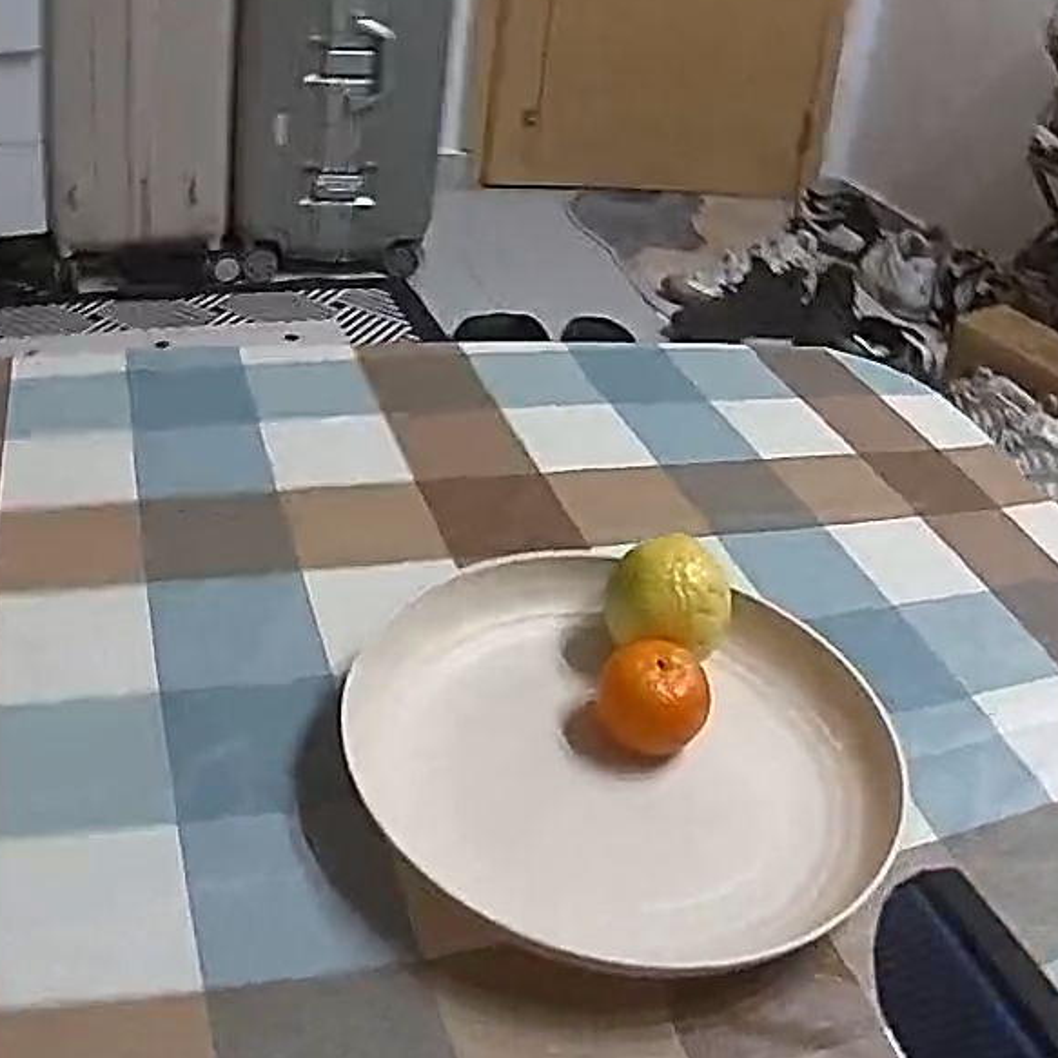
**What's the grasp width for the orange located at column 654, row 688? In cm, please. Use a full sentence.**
The orange located at column 654, row 688 measures 4.2 centimetres across.

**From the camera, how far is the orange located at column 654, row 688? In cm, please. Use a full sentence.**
The orange located at column 654, row 688 lies at roughly 37.7 centimetres from the camera.

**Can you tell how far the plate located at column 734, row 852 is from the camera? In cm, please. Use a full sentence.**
The range from the camera to the plate located at column 734, row 852 is 35.7 centimetres.

